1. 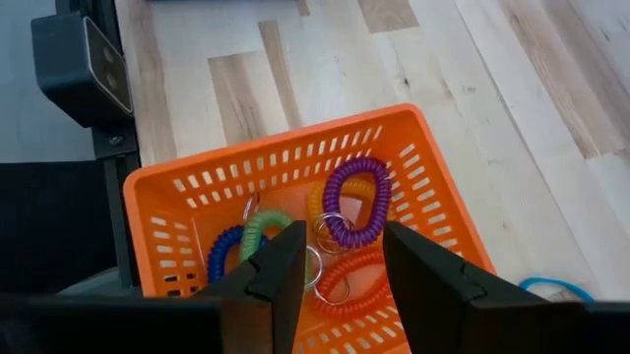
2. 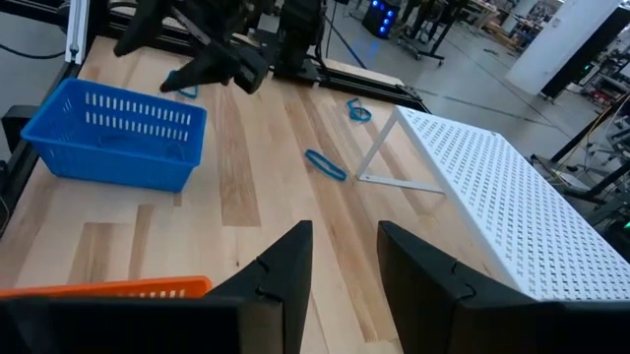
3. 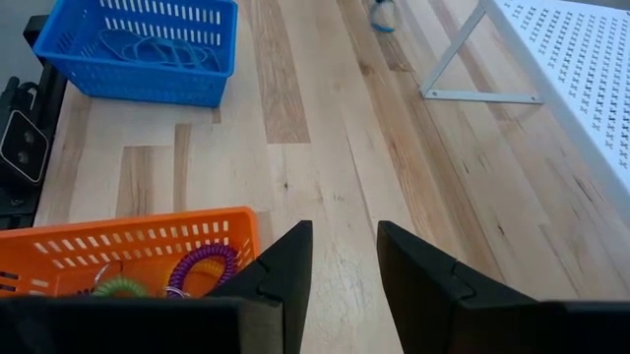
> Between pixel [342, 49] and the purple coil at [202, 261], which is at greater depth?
pixel [342, 49]
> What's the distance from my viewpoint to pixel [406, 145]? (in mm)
372
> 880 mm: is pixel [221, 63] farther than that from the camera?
No
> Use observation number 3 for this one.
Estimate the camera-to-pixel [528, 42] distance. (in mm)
272
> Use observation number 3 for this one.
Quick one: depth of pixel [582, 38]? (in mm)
299
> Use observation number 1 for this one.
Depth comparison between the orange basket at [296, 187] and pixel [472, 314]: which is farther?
orange basket at [296, 187]
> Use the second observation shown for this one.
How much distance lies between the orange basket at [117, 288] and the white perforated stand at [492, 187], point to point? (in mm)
386
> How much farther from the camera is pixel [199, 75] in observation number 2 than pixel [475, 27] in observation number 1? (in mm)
66
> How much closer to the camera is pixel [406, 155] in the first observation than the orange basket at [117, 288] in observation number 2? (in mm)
36
